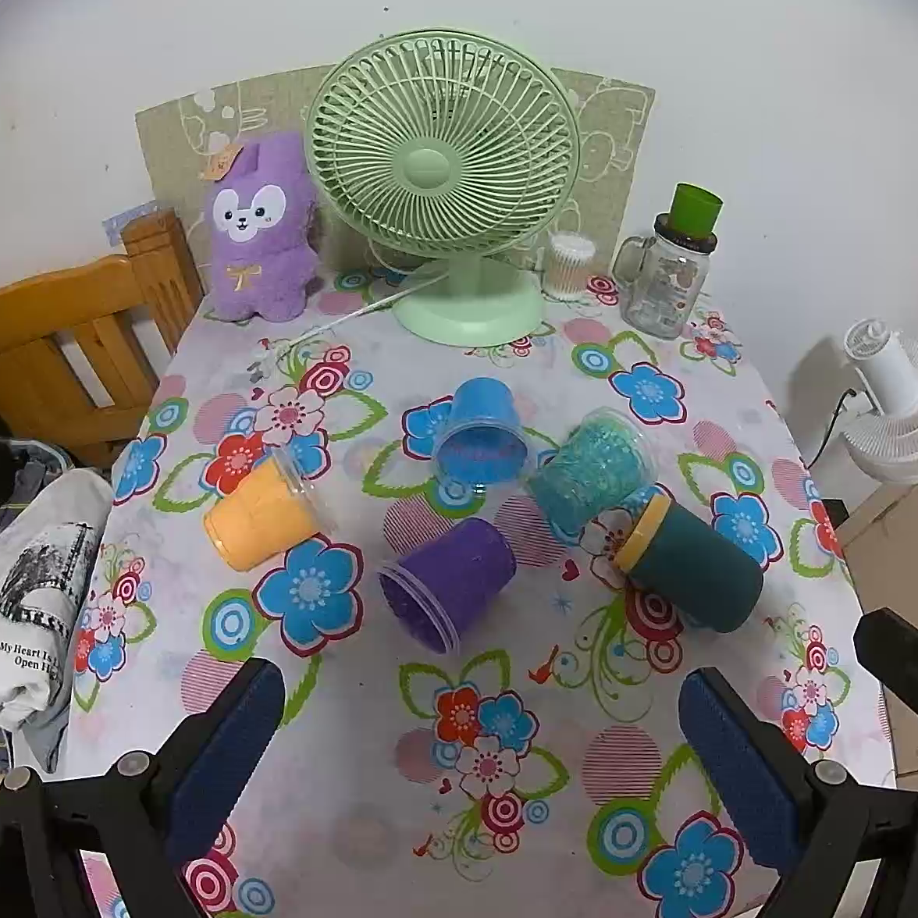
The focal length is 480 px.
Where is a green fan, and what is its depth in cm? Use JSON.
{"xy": [447, 177], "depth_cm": 28.3}
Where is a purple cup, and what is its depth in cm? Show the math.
Position in the image: (447, 583)
Endpoints: (426, 541), (478, 619)
Apparent size = sqrt((478 - 426)**2 + (619 - 541)**2) = 94 px
Actual size ~ 5.8 cm
Distance = focal length * actual size / apparent size = 480 * 5.8 / 94 = 29.6 cm
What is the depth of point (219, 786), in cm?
7.5
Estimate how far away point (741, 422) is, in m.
0.461
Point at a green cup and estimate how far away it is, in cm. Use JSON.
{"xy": [696, 211], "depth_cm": 38.0}
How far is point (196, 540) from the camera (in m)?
0.351
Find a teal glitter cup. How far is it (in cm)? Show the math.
Position in the image: (592, 474)
Endpoints: (540, 508), (637, 439)
Apparent size = sqrt((637 - 540)**2 + (508 - 439)**2) = 119 px
Actual size ~ 9.2 cm
Distance = focal length * actual size / apparent size = 480 * 9.2 / 119 = 37.1 cm
